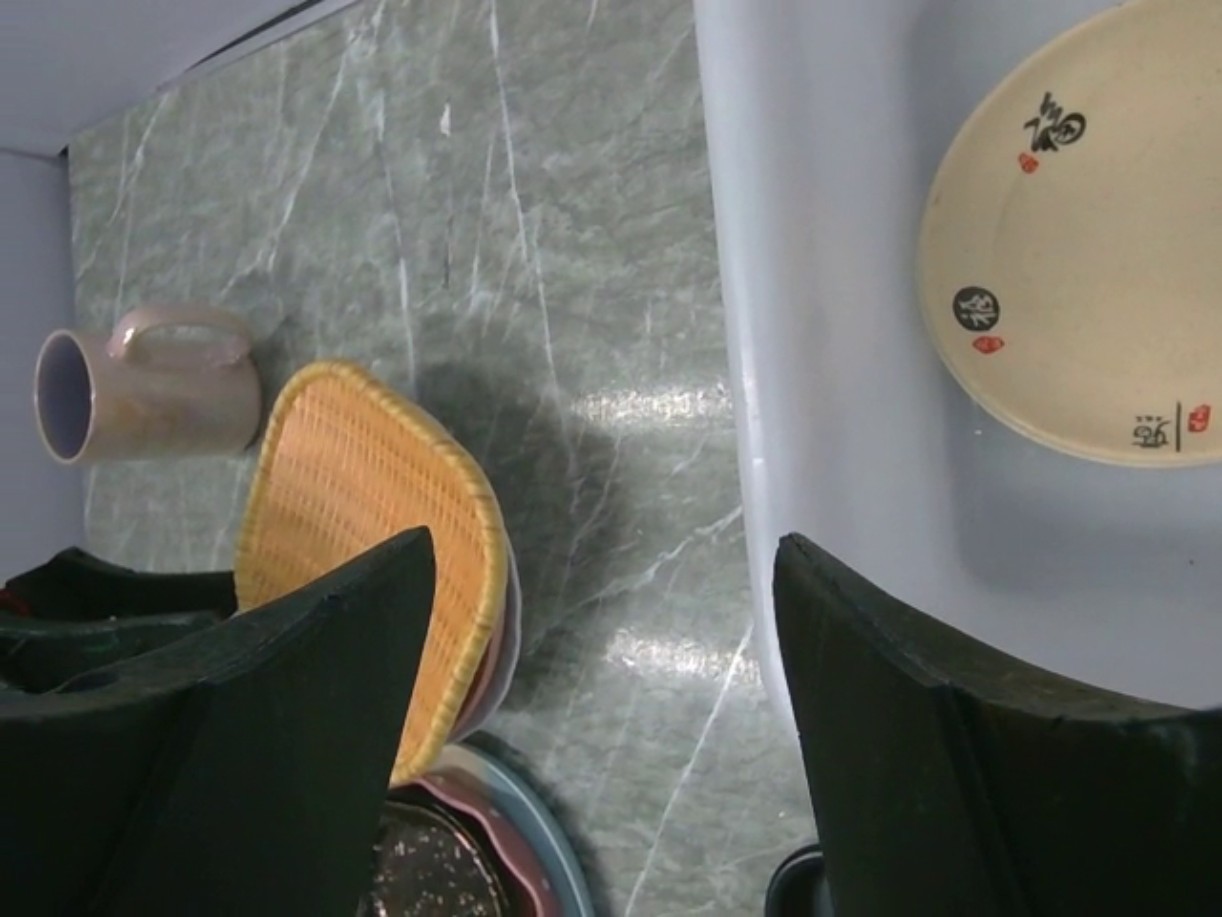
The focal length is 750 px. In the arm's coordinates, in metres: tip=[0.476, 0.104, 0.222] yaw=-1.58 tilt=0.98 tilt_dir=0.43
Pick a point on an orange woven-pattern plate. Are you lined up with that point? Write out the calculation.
Orange woven-pattern plate: at (358, 467)
Spot straight below the gripper: (761, 512)
Error right in the picture: about -0.266 m
Error up in the picture: about 0.007 m
Picture right, in the arm's axes = (cos(yaw), sin(yaw)) = (cos(-1.58), sin(-1.58)) = (-0.009, -1.000)
Picture up, in the arm's axes = (-sin(yaw), cos(yaw)) = (1.000, -0.009)
Move = error right * picture right + error up * picture up = -0.266 * (-0.009, -1.000) + 0.007 * (1.000, -0.009) = (0.009, 0.266) m
New position = tip + move = (0.476, 0.104) + (0.009, 0.266) = (0.485, 0.370) m
Distance to move = sqrt(0.009^2 + 0.266^2) = 0.266 m
Lined up (within 0.02 m)? 0.266 >= 0.02, so no
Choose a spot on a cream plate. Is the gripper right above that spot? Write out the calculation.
Cream plate: at (1072, 234)
Spot straight below the gripper: (761, 512)
Error right in the picture: about 0.073 m
Error up in the picture: about 0.096 m
Picture right, in the arm's axes = (cos(yaw), sin(yaw)) = (cos(-1.58), sin(-1.58)) = (-0.009, -1.000)
Picture up, in the arm's axes = (-sin(yaw), cos(yaw)) = (1.000, -0.009)
Move = error right * picture right + error up * picture up = 0.073 * (-0.009, -1.000) + 0.096 * (1.000, -0.009) = (0.095, -0.074) m
New position = tip + move = (0.476, 0.104) + (0.095, -0.074) = (0.571, 0.030) m
Distance to move = sqrt(0.095^2 + (-0.074)^2) = 0.120 m
Lined up (within 0.02 m)? 0.120 >= 0.02, so no
